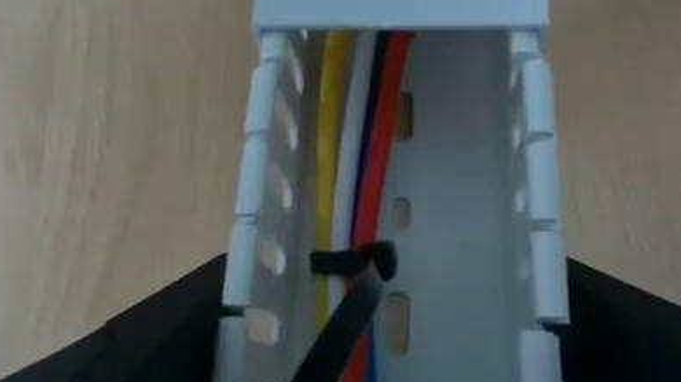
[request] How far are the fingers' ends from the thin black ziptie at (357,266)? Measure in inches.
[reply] 0.4
